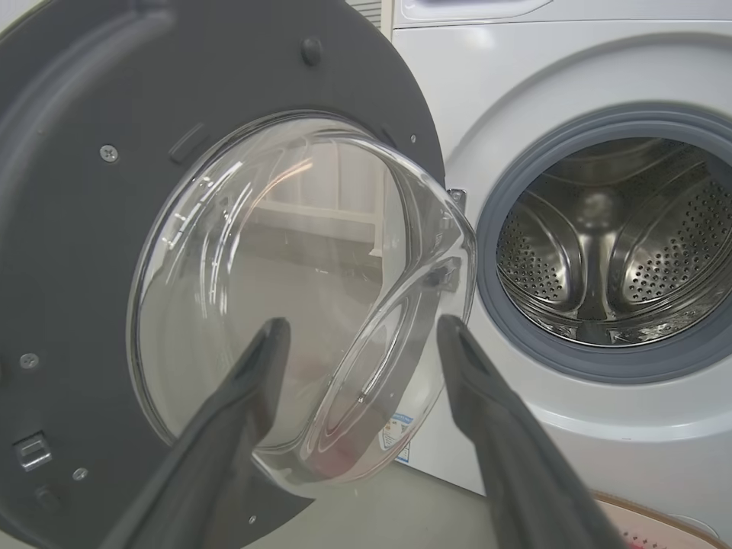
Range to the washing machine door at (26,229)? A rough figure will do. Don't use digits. Fifteen centimetres.
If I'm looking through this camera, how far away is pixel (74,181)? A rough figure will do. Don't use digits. Fifteen centimetres.
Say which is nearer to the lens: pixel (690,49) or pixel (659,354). Pixel (690,49).
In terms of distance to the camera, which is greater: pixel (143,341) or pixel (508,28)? Pixel (508,28).
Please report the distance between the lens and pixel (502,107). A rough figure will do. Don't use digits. Forty-two centimetres.
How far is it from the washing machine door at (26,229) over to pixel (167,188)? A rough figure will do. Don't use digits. Six centimetres.
